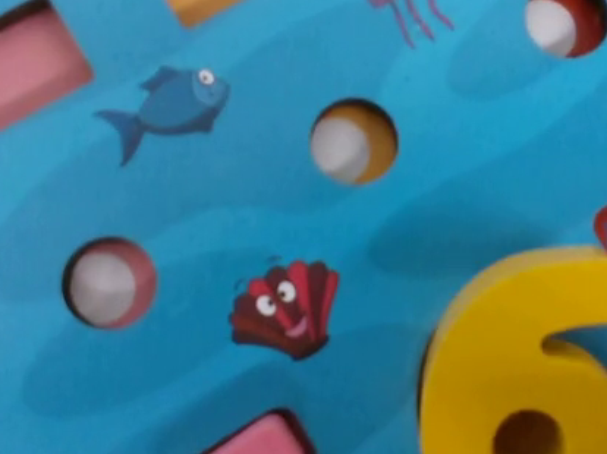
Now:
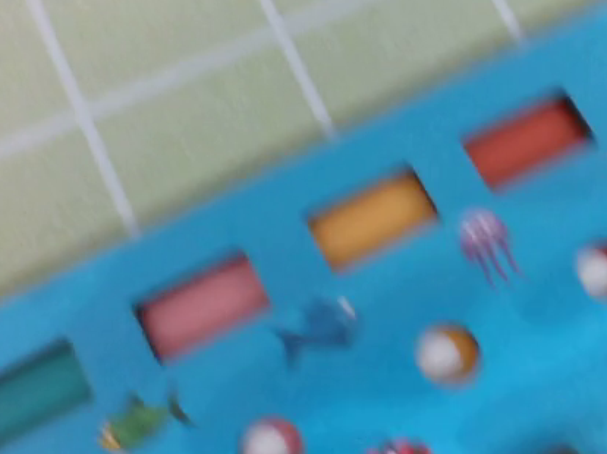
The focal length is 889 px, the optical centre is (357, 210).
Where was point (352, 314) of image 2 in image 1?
[216, 87]
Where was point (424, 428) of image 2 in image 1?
[323, 241]
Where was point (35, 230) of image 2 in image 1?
out of view
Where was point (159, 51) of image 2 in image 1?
out of view
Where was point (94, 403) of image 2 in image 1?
out of view
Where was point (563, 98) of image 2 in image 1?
out of view
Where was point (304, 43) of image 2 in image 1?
out of view
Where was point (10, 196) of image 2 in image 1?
out of view
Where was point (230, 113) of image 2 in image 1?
out of view
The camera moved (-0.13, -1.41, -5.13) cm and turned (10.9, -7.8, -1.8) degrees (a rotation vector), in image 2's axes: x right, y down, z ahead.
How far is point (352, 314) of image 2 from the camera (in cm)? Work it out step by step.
Match in image 1: (216, 87)
Lens distortion: small
With the camera's turn undone = (216, 87) rotated by (-10.9, 7.8, 1.8) degrees = (340, 255)
Disparity in y = 255 - 314 = -59 px
Pixels from centre = 255 - 210 = 45 px
Depth = (focal length · move down - pixels from centre · move ahead) / disparity = (889 · (-1.41) - 45 · (-5.13)) / (-59) = (-1253.49 - (-230.85)) / (-59) = -1022.64 / (-59) = 17.3 cm
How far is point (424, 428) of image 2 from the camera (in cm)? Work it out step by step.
Match in image 1: (323, 241)
Lens distortion: small
With the camera's turn undone = (323, 241) rotated by (-10.9, 7.8, 1.8) degrees = (442, 415)
Disparity in x = 442 - 424 = 18 px
Pixels from centre = 442 - 357 = 85 px
Depth = (focal length · move right - pixels from centre · move ahead) / disparity = (889 · (-0.13) - 85 · (-5.13)) / 18 = (-115.57 - (-436.05)) / 18 = 320.48 / 18 = 17.8 cm
